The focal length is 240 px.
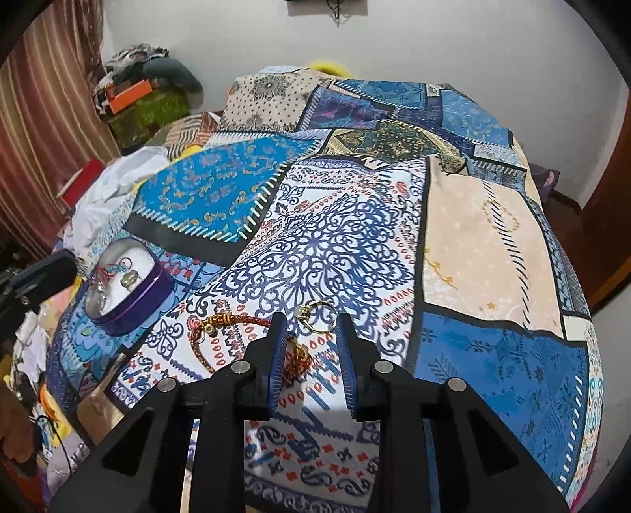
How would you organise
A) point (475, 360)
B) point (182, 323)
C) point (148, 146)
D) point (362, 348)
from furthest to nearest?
point (148, 146), point (182, 323), point (475, 360), point (362, 348)

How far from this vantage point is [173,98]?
46.95 inches

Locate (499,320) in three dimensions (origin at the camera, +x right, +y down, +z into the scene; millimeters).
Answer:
(135, 42, 129)

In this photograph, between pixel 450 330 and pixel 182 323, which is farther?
pixel 182 323

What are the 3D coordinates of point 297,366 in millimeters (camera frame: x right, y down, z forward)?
(-6, 58, 126)

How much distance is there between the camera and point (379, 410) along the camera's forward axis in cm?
6.5

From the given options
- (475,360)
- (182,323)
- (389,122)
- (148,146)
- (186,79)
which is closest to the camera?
(475,360)

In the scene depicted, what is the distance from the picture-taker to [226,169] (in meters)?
0.31

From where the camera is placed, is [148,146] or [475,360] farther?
[148,146]

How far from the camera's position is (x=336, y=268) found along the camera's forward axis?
0.512ft

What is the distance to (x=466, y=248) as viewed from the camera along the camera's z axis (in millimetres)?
180

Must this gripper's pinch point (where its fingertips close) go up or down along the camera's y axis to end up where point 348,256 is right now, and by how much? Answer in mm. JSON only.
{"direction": "up", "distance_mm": 40}

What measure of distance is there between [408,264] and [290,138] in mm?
334

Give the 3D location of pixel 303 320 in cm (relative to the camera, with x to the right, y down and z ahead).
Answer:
(-0.2, 3.5, 14.1)

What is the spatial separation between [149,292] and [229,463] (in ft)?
0.62

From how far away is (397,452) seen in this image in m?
0.04

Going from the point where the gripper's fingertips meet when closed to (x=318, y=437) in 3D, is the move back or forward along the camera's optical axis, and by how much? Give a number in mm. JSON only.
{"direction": "back", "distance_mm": 32}

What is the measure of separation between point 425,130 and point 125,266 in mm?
510

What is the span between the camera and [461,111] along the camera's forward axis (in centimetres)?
45.2

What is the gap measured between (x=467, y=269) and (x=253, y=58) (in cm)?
158.4

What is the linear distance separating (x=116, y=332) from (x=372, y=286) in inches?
9.18

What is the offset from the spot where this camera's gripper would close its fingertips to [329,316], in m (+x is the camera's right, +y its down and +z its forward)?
(0.012, -0.004, 0.011)

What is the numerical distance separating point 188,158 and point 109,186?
0.56 meters

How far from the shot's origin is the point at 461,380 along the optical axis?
6.4 centimetres

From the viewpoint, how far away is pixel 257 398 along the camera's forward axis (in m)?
0.07

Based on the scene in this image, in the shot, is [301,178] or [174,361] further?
[301,178]

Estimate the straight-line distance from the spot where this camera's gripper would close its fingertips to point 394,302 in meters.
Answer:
0.06
